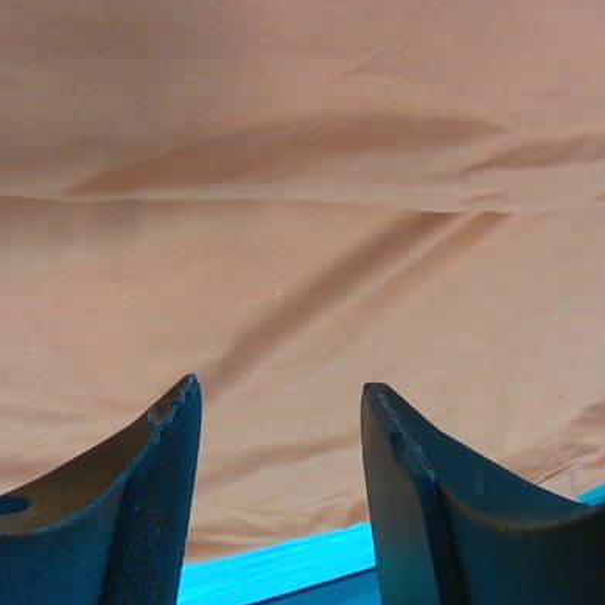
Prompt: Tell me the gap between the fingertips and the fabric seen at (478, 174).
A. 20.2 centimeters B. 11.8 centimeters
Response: B. 11.8 centimeters

